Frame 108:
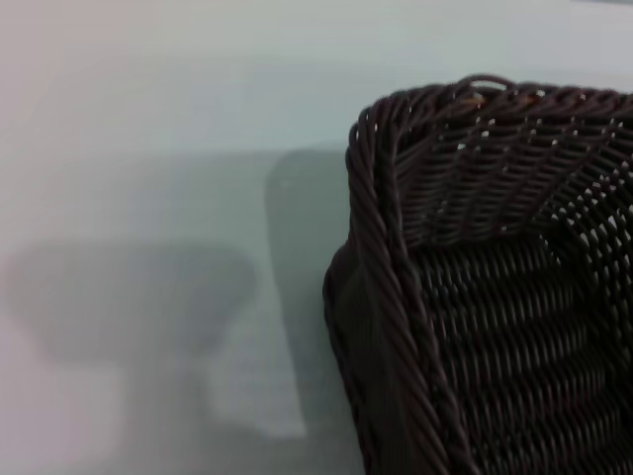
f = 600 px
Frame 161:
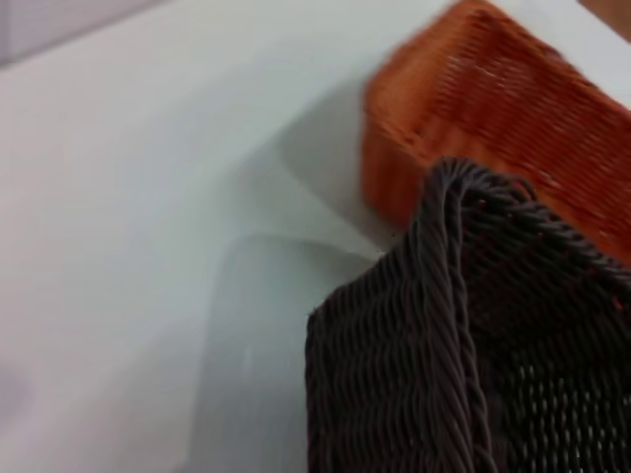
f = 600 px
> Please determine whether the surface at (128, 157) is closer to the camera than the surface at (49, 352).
no
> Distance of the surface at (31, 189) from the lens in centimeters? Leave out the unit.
36.5
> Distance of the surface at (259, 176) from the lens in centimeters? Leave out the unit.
43.2
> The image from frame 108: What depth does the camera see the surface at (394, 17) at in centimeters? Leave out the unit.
38.1
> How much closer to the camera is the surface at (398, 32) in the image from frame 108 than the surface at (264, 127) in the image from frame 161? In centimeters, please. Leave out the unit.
8.1
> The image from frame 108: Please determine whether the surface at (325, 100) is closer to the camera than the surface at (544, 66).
yes
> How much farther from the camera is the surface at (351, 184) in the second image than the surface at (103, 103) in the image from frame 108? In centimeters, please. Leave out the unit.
15.6
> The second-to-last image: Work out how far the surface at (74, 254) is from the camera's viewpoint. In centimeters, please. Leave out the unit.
26.8
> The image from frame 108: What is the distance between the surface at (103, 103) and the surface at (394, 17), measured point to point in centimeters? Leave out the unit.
18.9
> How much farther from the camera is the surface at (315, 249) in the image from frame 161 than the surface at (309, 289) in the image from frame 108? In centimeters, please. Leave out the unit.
12.2
